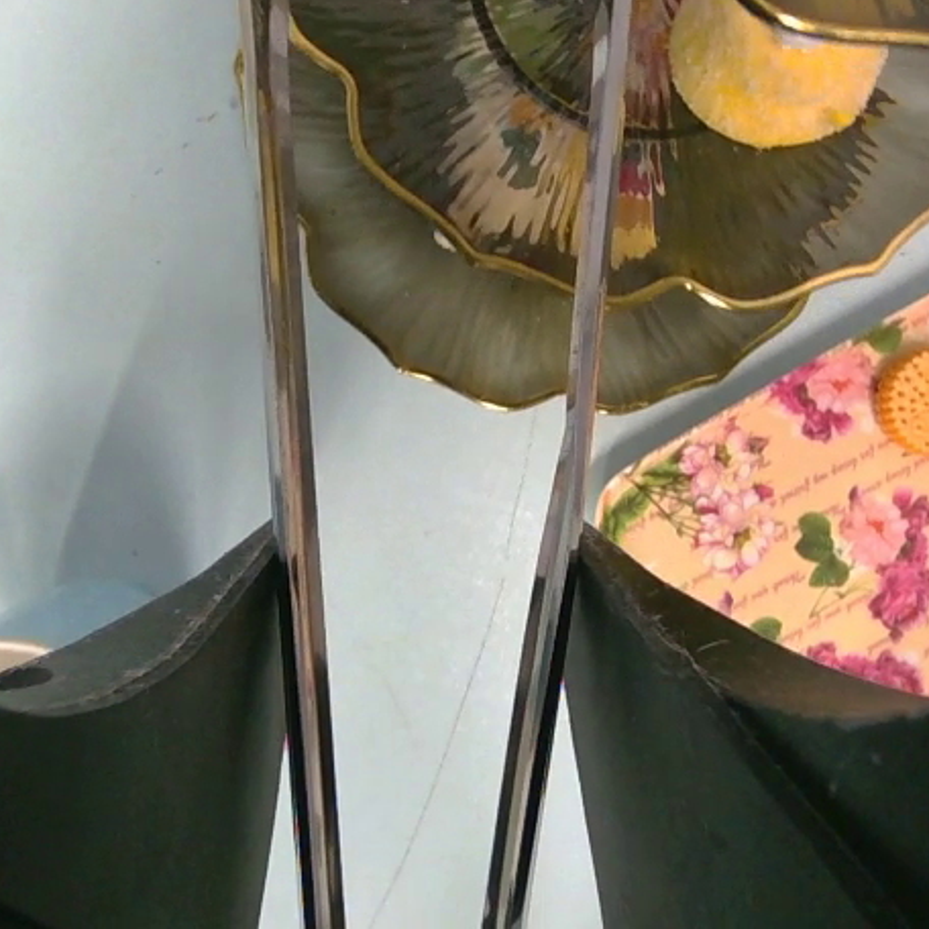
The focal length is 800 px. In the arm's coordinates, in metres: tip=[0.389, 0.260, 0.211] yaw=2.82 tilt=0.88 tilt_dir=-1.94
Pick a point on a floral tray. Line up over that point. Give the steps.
Floral tray: at (893, 563)
Spot straight below the gripper: (404, 478)
Gap right in the picture ~ 0.221 m
Gap up in the picture ~ -0.040 m
Picture right, in the arm's axes = (cos(yaw), sin(yaw)) = (cos(2.82), sin(2.82)) = (-0.949, 0.316)
Picture up, in the arm's axes = (-sin(yaw), cos(yaw)) = (-0.316, -0.949)
Move = gap right * picture right + gap up * picture up = 0.221 * (-0.949, 0.316) + (-0.040) * (-0.316, -0.949) = (-0.197, 0.108) m
Goal = tip + move = (0.389, 0.260) + (-0.197, 0.108) = (0.192, 0.368) m
Length of the move = sqrt((-0.197)**2 + 0.108**2) = 0.225 m
Lined up before the move (within 0.02 m)? 0.225 >= 0.02, so no
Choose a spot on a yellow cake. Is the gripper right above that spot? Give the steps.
Yellow cake: at (771, 88)
Spot straight below the gripper: (404, 478)
Gap right in the picture ~ 0.094 m
Gap up in the picture ~ 0.109 m
Picture right, in the arm's axes = (cos(yaw), sin(yaw)) = (cos(2.82), sin(2.82)) = (-0.949, 0.316)
Picture up, in the arm's axes = (-sin(yaw), cos(yaw)) = (-0.316, -0.949)
Move = gap right * picture right + gap up * picture up = 0.094 * (-0.949, 0.316) + 0.109 * (-0.316, -0.949) = (-0.124, -0.074) m
Goal = tip + move = (0.389, 0.260) + (-0.124, -0.074) = (0.265, 0.186) m
Length of the move = sqrt((-0.124)**2 + (-0.074)**2) = 0.144 m
Lined up (within 0.02 m)? 0.144 >= 0.02, so no
